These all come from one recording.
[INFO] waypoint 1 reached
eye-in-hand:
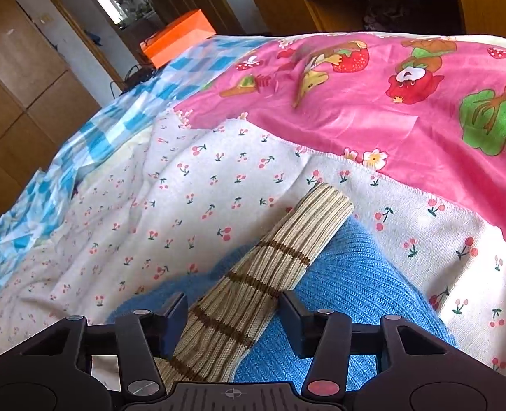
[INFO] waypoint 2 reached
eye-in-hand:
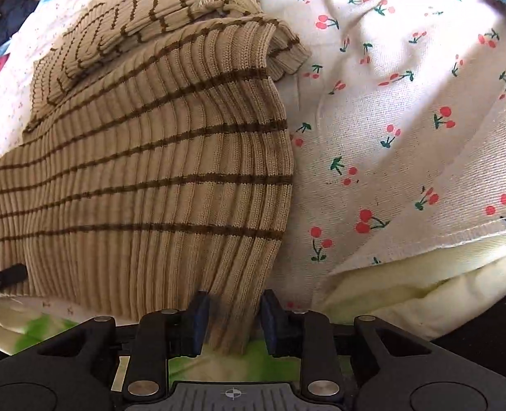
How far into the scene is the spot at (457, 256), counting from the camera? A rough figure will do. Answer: 9 cm
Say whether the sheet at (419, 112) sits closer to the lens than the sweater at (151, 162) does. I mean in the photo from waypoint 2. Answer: yes
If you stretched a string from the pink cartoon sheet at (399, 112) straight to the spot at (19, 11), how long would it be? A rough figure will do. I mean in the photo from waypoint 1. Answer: 233 cm
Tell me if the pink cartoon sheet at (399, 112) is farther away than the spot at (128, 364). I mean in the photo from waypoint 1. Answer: yes
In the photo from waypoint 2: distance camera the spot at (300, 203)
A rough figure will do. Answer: 15 cm
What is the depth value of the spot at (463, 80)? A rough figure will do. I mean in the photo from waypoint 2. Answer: 12 cm
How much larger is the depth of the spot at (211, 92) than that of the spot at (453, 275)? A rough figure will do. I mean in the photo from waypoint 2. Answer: 6 cm
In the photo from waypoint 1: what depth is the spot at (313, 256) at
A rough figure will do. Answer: 18 cm
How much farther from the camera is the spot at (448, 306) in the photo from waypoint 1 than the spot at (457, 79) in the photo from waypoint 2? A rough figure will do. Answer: 3 cm
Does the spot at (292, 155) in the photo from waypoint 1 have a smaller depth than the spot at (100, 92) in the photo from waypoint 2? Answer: no
